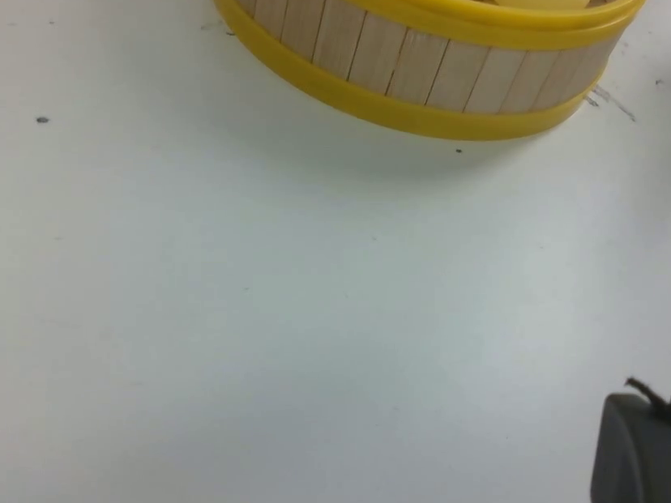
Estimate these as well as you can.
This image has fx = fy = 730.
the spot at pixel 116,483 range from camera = 211 mm.
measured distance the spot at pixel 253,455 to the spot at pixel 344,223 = 106 mm.
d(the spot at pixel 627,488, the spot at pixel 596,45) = 285 mm.
